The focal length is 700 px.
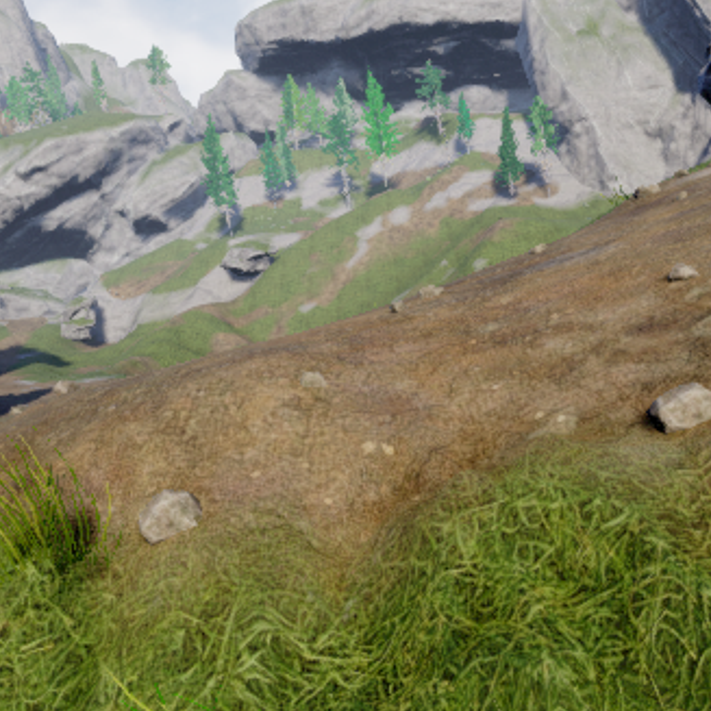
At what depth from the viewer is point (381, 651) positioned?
124 inches

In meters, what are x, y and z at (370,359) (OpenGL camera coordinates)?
(0.13, -0.02, -5.24)

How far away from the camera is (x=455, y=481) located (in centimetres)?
353

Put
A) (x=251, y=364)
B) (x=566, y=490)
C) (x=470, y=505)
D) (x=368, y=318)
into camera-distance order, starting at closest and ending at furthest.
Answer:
1. (x=566, y=490)
2. (x=470, y=505)
3. (x=251, y=364)
4. (x=368, y=318)

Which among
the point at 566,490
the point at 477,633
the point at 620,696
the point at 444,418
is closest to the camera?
the point at 620,696

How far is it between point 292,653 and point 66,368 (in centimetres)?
7269

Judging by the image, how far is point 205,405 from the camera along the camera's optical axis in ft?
15.0

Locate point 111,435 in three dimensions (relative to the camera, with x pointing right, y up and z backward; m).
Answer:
(-1.48, -0.48, -4.47)

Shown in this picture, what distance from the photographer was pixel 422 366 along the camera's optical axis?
198 inches

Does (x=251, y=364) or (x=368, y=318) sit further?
(x=368, y=318)

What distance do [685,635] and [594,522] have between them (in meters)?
0.62

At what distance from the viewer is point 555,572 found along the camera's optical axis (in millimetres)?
2946

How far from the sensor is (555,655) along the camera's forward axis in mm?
2476

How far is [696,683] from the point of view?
90.5 inches

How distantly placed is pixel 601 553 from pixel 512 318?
9.85 ft

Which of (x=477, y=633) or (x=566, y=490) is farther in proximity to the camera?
(x=566, y=490)

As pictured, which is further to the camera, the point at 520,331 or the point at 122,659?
the point at 520,331

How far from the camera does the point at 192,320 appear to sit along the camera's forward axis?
2950 inches

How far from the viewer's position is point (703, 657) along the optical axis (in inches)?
91.3

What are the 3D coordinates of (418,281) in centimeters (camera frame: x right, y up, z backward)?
(683, 791, -7229)

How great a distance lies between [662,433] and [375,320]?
3577 millimetres

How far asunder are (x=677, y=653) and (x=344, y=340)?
3885 millimetres

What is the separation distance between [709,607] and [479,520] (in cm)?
110
